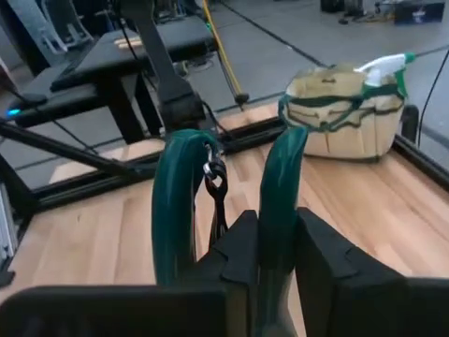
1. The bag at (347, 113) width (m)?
In reality, the bag at (347, 113) is 0.201 m wide.
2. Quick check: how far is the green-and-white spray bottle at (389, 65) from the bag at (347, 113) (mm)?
The bag at (347, 113) lies at a distance from the green-and-white spray bottle at (389, 65) of about 110 mm.
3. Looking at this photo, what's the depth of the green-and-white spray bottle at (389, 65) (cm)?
Along the camera's viewing axis, the green-and-white spray bottle at (389, 65) is 49.5 cm out.
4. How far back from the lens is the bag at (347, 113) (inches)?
In camera coordinates, the bag at (347, 113) has a depth of 19.2 in.
